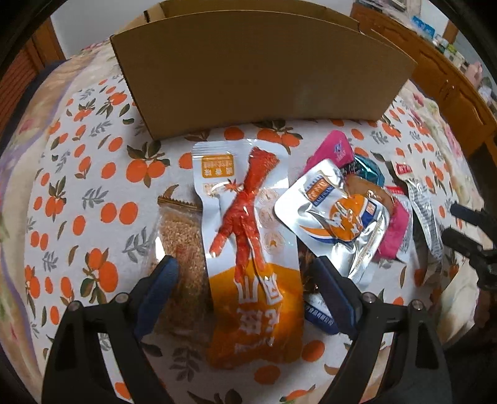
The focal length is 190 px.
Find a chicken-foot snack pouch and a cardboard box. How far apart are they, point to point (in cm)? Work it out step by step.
Chicken-foot snack pouch: at (240, 178), depth ≈ 12.7 cm
Cardboard box: at (201, 67), depth ≈ 11.1 cm
Gap in the image plane ≈ 8.9 cm
Depth gap = 12.7 − 11.1 = 1.6 cm
Straight-line distance = √(gap in the image plane² + depth gap²) = √(8.9² + 1.6²) = 9.0 cm
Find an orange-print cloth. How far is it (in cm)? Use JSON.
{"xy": [102, 174], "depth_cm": 15.8}
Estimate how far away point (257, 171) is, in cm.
12.8
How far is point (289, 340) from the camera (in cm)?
10.3
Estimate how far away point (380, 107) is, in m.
0.185
